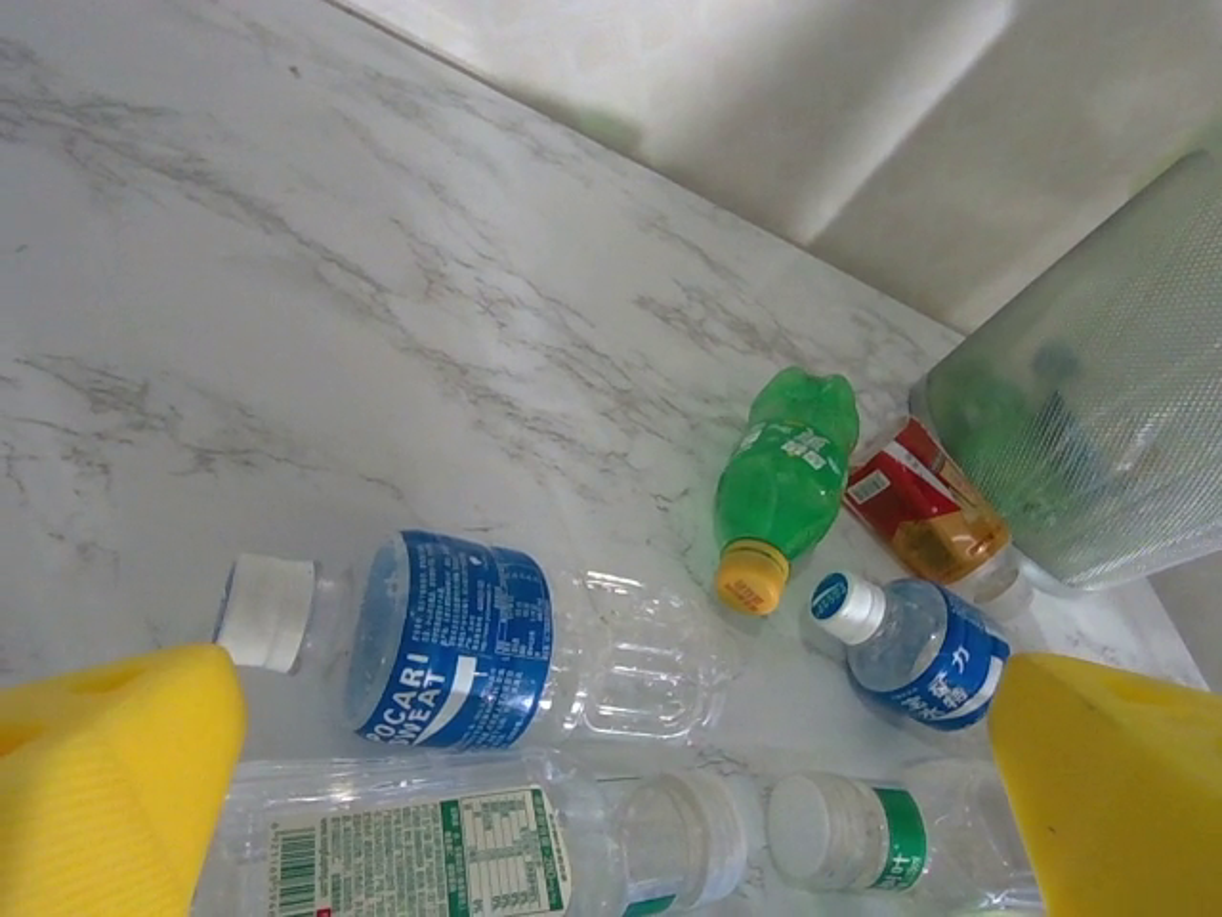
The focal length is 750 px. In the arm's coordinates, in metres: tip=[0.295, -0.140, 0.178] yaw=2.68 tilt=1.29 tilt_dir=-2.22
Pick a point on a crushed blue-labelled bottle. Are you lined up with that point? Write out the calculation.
Crushed blue-labelled bottle: pixel (472, 648)
Going straight down, the gripper lands at: (353, 855)
Gap right in the image ≈ 0.021 m
Gap up in the image ≈ 0.055 m
Image right, in the arm's axes = (cos(yaw), sin(yaw)) = (cos(2.68), sin(2.68)) = (-0.895, 0.445)
Image up, in the arm's axes = (-sin(yaw), cos(yaw)) = (-0.445, -0.895)
Move = gap right × image right + gap up × image up = 0.021 × (-0.895, 0.445) + 0.055 × (-0.445, -0.895) = (-0.043, -0.040) m
New position = tip + move = (0.295, -0.140) + (-0.043, -0.040) = (0.252, -0.180) m
Distance to move = √((-0.043)² + (-0.040)²) = 0.059 m
Lined up (within 0.02 m)? 0.059 ≥ 0.02, so no
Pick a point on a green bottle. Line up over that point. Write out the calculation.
Green bottle: pixel (787, 472)
Going straight down, the gripper lands at: (353, 855)
Gap right in the image ≈ 0.167 m
Gap up in the image ≈ 0.188 m
Image right, in the arm's axes = (cos(yaw), sin(yaw)) = (cos(2.68), sin(2.68)) = (-0.895, 0.445)
Image up, in the arm's axes = (-sin(yaw), cos(yaw)) = (-0.445, -0.895)
Move = gap right × image right + gap up × image up = 0.167 × (-0.895, 0.445) + 0.188 × (-0.445, -0.895) = (-0.233, -0.094) m
New position = tip + move = (0.295, -0.140) + (-0.233, -0.094) = (0.062, -0.234) m
Distance to move = √((-0.233)² + (-0.094)²) = 0.251 m
Lined up already (within 0.02 m)? 0.251 ≥ 0.02, so no
